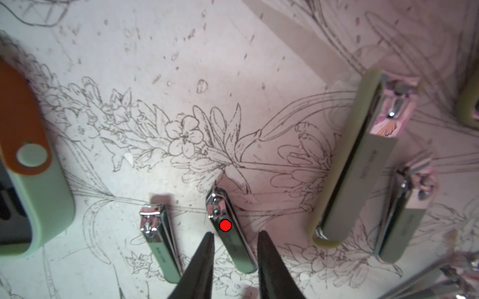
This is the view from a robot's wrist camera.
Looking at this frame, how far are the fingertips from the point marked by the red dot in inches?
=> About 0.6 inches
